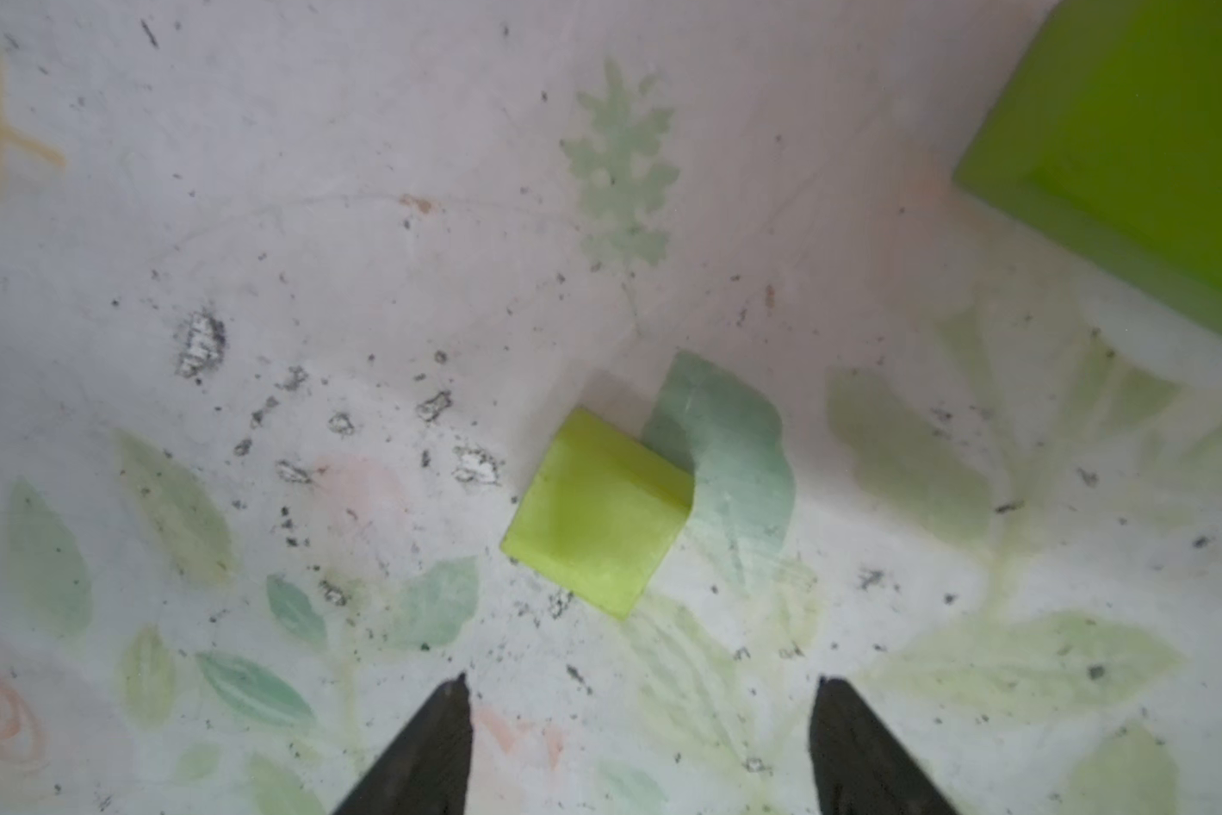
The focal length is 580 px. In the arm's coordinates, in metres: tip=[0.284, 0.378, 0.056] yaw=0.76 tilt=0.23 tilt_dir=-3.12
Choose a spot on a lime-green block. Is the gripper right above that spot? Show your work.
Lime-green block: pixel (603, 512)
Spot straight below the gripper: (667, 559)
Offset right in the image ≈ -0.010 m
Offset up in the image ≈ 0.020 m
Image right, in the arm's axes = (cos(yaw), sin(yaw)) = (cos(0.76), sin(0.76)) = (0.725, 0.689)
Image up, in the arm's axes = (-sin(yaw), cos(yaw)) = (-0.689, 0.725)
Move = offset right · image right + offset up · image up = -0.010 · (0.725, 0.689) + 0.020 · (-0.689, 0.725) = (-0.021, 0.008) m
New position = tip + move = (0.284, 0.378) + (-0.021, 0.008) = (0.263, 0.386) m
Length of the move = √((-0.021)² + 0.008²) = 0.022 m
Lined up (within 0.02 m)? 0.022 ≥ 0.02, so no
